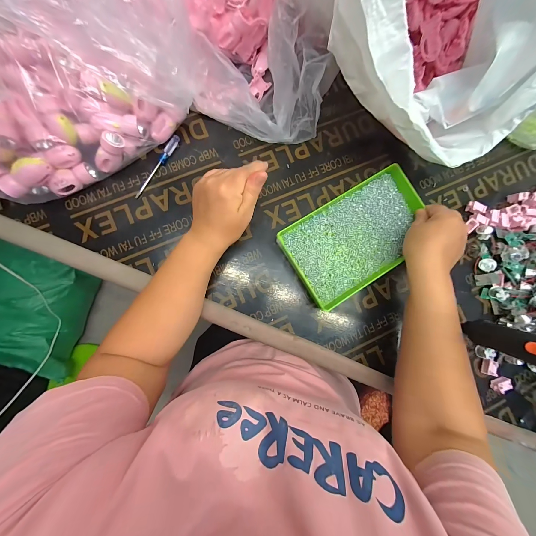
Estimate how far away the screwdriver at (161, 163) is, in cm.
39.5
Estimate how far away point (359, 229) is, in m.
0.38
